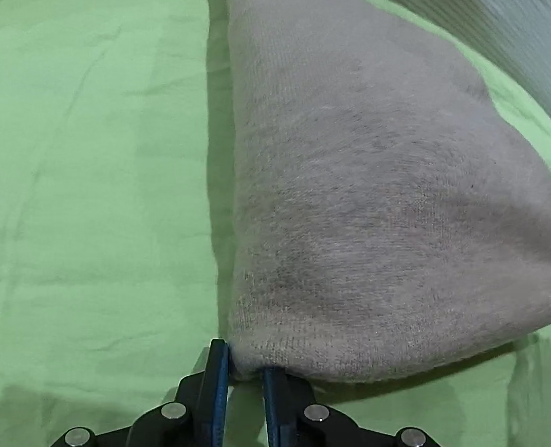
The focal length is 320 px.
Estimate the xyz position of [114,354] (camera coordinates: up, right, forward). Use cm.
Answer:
(-5.1, -6.4, 10.6)

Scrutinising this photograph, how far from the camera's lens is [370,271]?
11.3cm

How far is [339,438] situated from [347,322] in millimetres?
48

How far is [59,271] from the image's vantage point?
0.110 metres

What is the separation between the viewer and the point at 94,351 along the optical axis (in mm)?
103

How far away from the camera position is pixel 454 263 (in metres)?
0.129

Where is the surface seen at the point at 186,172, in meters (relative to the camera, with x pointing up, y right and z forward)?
(0.025, -0.042, 0.148)

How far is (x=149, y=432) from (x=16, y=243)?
4.24 inches

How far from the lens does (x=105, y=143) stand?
139mm

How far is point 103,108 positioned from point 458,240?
19.3 cm

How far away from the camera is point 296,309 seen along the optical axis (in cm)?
10.7

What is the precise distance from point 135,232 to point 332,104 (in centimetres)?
10.9

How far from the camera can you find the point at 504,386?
15.5 centimetres

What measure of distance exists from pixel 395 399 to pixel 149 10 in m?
0.289

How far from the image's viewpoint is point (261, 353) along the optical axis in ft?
0.319

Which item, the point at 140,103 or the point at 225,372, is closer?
the point at 225,372

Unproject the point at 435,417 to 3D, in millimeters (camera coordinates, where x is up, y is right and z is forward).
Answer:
(-104, 94, 137)

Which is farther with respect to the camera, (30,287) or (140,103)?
(140,103)

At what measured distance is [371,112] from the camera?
0.483 ft

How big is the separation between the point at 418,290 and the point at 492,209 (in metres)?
0.082

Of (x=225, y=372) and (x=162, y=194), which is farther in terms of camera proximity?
(x=162, y=194)
